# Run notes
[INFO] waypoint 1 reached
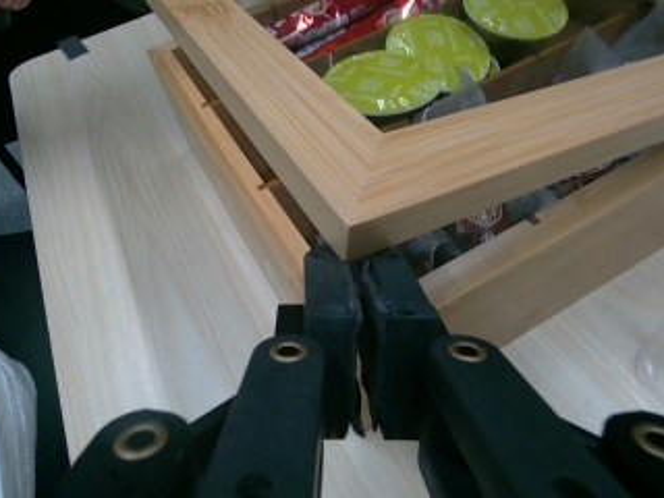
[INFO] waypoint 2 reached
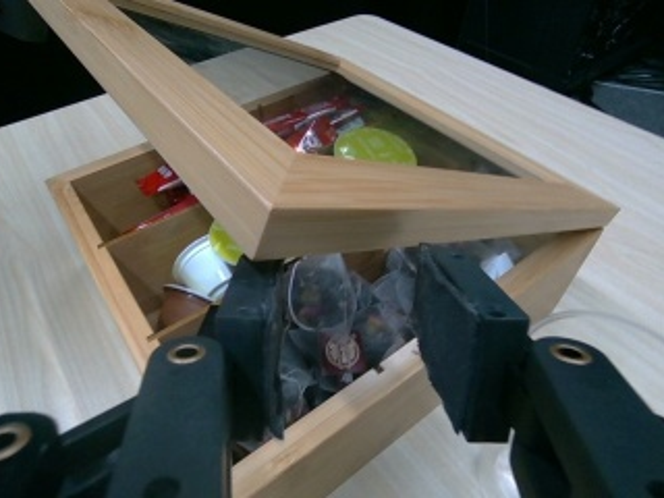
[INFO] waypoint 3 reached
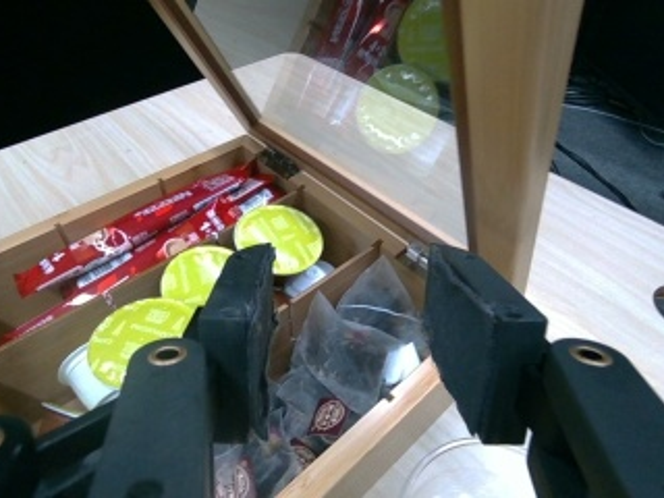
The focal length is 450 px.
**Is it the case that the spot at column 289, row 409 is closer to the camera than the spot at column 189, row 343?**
No

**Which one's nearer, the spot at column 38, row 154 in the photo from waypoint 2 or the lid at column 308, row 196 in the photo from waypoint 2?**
The lid at column 308, row 196 in the photo from waypoint 2

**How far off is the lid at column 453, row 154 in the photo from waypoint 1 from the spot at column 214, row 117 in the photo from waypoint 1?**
13.6cm

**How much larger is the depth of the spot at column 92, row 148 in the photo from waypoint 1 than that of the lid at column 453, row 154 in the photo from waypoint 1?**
22.2cm

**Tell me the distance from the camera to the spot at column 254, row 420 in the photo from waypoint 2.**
7.4cm

